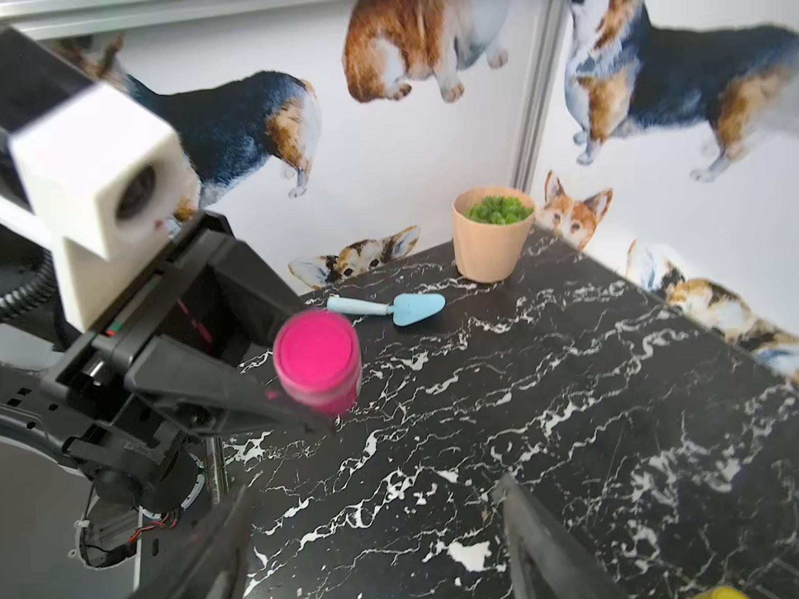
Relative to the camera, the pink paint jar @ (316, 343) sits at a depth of 4.8 inches.
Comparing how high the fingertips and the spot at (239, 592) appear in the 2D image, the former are higher.
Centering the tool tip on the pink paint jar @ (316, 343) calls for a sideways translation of 0.9 inches to the left.
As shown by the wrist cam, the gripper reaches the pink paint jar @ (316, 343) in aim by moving up.
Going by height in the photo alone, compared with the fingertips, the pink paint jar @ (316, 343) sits higher.
